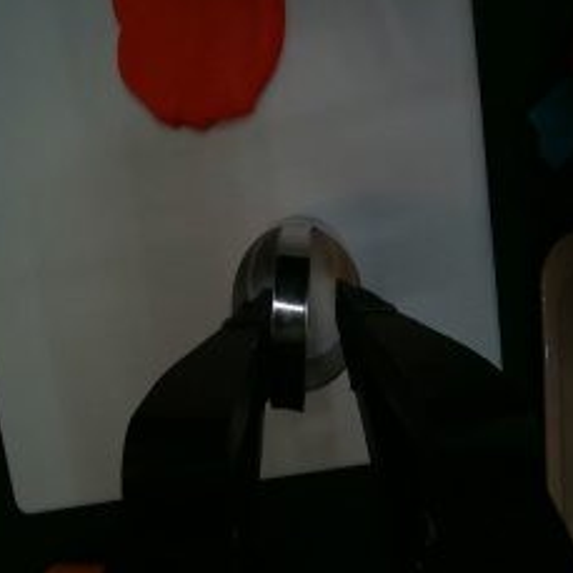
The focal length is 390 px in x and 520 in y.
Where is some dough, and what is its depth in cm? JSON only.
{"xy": [196, 33], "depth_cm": 18.3}
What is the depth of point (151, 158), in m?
0.20
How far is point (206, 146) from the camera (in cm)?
19.4
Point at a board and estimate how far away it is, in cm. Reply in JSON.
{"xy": [66, 238], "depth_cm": 20.5}
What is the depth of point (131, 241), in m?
0.20
